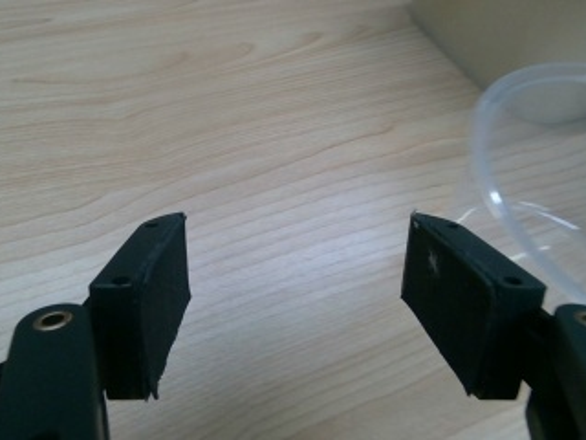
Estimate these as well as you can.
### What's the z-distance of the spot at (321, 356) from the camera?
6 in.

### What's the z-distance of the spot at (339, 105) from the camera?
9 in.

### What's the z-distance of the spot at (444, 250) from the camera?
3 in.

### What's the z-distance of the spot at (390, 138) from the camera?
9 in.

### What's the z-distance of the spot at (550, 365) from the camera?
3 in.

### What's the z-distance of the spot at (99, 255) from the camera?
6 in.

